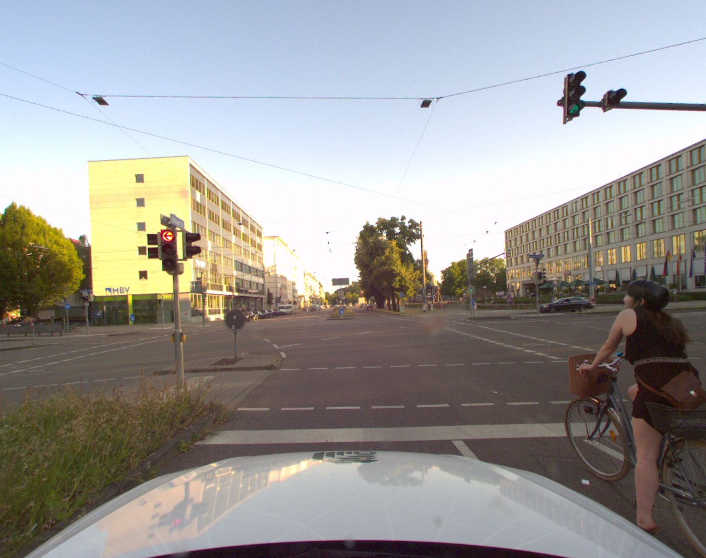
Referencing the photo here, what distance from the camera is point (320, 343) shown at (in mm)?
15790

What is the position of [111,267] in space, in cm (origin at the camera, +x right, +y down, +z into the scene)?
(-3325, -149, 5268)

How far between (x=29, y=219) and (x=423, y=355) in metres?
55.8

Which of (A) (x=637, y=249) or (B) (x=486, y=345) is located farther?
(A) (x=637, y=249)

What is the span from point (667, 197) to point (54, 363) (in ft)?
271

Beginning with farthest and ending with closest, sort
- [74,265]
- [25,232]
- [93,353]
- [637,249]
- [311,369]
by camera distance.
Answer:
[637,249]
[74,265]
[25,232]
[93,353]
[311,369]

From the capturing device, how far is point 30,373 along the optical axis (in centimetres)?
1147

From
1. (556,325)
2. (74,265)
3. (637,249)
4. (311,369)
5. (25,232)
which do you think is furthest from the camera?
(637,249)

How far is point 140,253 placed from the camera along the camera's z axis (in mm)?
54479

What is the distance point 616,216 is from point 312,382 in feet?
288

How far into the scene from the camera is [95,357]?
14.7 metres

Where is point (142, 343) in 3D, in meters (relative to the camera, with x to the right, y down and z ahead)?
(-11.00, 3.32, 19.73)

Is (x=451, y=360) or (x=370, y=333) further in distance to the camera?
(x=370, y=333)

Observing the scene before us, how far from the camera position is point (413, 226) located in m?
68.6

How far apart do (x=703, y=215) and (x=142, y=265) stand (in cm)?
8104

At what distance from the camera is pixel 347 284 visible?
152ft

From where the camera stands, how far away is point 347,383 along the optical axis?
7733 mm

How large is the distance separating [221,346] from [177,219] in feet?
31.6

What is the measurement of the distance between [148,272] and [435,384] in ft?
178

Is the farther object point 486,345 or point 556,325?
point 556,325

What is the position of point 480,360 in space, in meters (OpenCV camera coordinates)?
(3.38, 2.17, 10.43)

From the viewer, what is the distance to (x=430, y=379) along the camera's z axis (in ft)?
26.1

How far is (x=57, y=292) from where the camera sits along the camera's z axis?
5482cm
